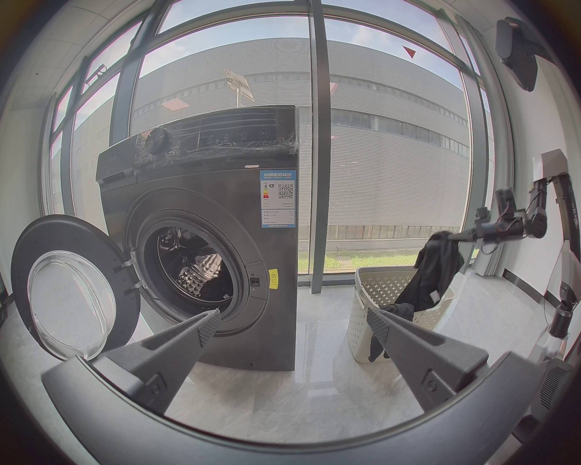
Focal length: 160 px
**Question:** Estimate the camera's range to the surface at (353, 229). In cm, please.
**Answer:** I'd say 100.6 cm.

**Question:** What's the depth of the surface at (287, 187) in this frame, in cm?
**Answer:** Maybe 28.7 cm.

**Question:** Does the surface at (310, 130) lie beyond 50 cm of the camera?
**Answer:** yes

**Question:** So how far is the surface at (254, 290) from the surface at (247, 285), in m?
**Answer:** ~0.021 m

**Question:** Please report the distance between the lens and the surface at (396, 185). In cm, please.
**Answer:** Somewhere near 90.0 cm.

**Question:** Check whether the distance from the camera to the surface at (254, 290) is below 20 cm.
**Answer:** no

